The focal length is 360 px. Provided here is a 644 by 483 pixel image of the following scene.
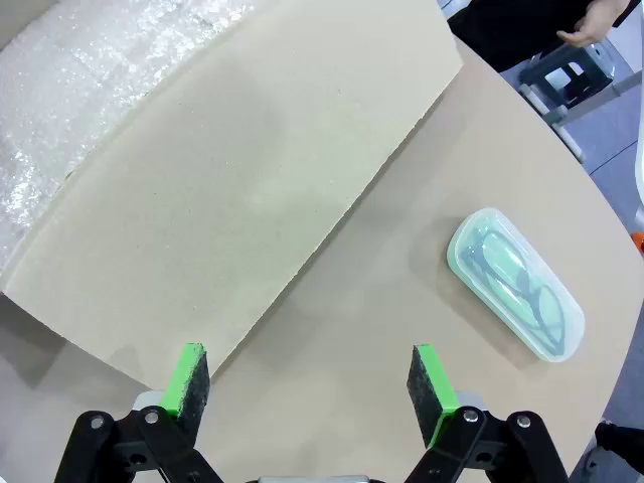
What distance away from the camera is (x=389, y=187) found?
26.7 centimetres

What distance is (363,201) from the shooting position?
0.860 feet

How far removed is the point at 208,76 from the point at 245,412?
20.9cm

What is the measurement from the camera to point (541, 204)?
298 millimetres

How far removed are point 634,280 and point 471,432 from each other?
16.59 inches

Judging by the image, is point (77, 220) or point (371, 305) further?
point (371, 305)

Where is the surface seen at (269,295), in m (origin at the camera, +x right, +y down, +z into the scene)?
(-0.032, 0.028, 0.213)

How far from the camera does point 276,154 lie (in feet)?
0.61

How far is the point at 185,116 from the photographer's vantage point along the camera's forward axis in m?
0.15

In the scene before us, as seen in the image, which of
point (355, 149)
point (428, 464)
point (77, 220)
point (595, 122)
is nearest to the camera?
point (428, 464)

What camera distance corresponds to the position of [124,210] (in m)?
0.14

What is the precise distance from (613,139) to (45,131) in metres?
2.25

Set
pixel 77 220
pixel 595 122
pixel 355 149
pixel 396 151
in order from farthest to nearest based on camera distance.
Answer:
pixel 595 122, pixel 396 151, pixel 355 149, pixel 77 220

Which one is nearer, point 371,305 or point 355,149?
point 355,149

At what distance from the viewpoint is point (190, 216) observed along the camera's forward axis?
0.17 m

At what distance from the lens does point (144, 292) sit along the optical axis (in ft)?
0.53

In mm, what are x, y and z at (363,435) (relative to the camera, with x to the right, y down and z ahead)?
(31, 139, 246)

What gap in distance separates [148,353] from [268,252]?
0.286 feet

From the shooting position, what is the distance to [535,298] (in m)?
0.28

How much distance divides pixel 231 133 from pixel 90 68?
16.8 cm

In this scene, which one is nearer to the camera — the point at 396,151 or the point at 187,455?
the point at 187,455

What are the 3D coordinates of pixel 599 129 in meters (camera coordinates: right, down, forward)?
(1.455, -0.626, 1.448)

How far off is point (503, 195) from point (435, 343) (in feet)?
0.46
